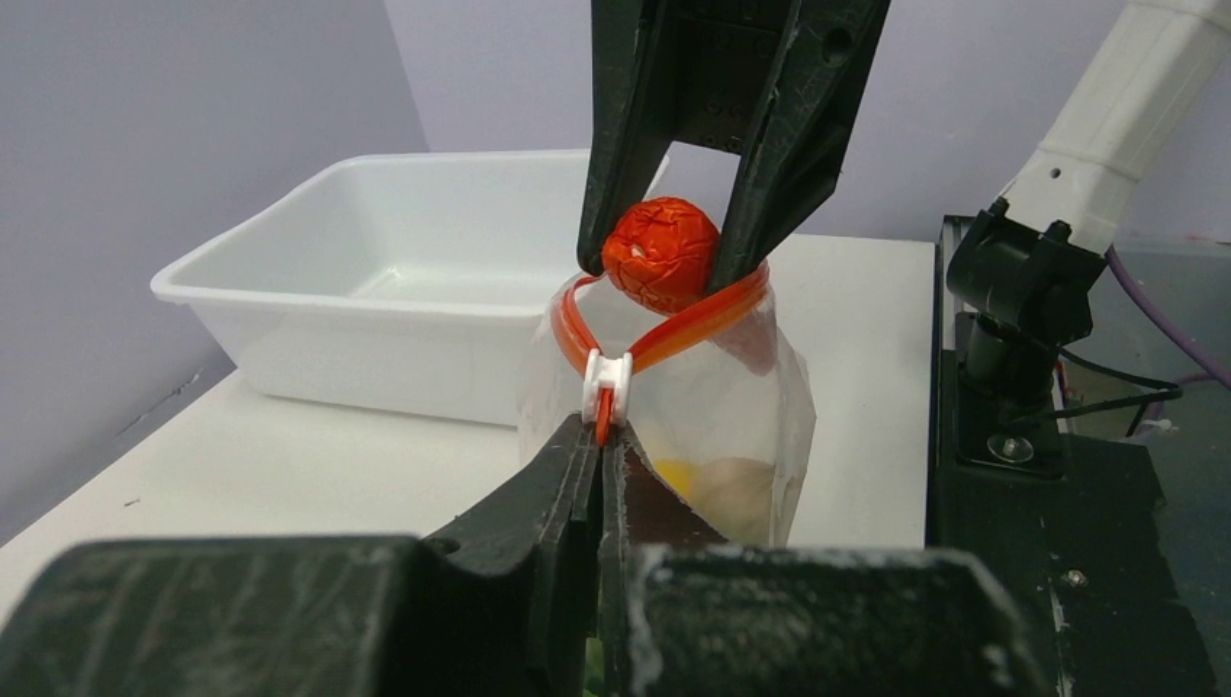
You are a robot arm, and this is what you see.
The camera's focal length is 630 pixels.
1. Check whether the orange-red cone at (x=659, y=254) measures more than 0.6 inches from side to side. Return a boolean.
true
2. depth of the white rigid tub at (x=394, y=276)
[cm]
80.7 centimetres
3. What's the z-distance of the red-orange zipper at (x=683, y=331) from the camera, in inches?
6.9 inches
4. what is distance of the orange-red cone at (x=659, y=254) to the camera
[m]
0.189 metres
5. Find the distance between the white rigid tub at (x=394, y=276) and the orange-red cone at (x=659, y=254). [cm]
69.3 centimetres
